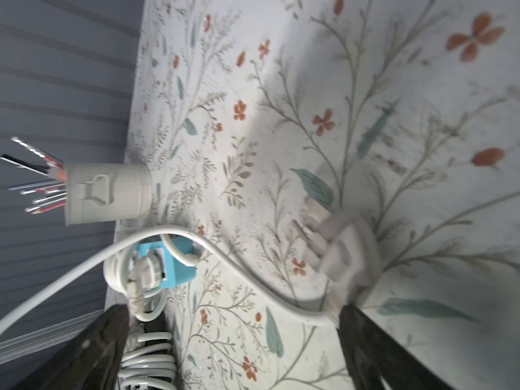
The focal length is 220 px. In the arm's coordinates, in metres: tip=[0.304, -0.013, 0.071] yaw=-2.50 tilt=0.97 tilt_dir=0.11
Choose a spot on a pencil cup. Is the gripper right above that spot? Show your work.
Pencil cup: at (108, 189)
Going straight down, the gripper lands at: (319, 278)
Gap right in the image ≈ -0.292 m
Gap up in the image ≈ 0.046 m
Image right, in the arm's axes = (cos(yaw), sin(yaw)) = (cos(-2.50), sin(-2.50)) = (-0.801, -0.598)
Image up, in the arm's axes = (-sin(yaw), cos(yaw)) = (0.598, -0.801)
Move = gap right * image right + gap up * image up = -0.292 * (-0.801, -0.598) + 0.046 * (0.598, -0.801) = (0.261, 0.138) m
Target = tip + move = (0.304, -0.013) + (0.261, 0.138) = (0.565, 0.125) m
Length of the move = sqrt(0.261^2 + 0.138^2) = 0.295 m
Lined up (within 0.02 m)? 0.295 >= 0.02, so no
